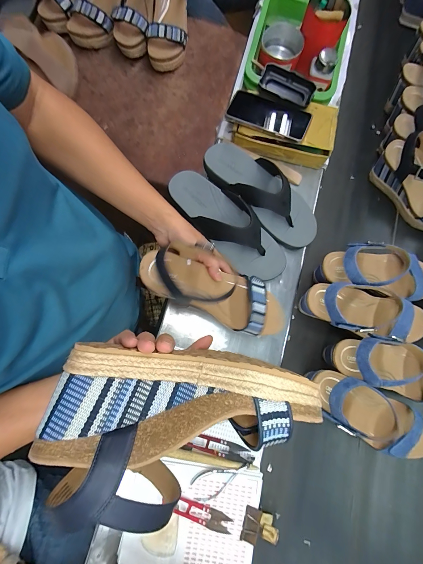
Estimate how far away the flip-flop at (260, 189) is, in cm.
50.5
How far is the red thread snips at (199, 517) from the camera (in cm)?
41.9
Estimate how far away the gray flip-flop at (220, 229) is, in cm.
49.4
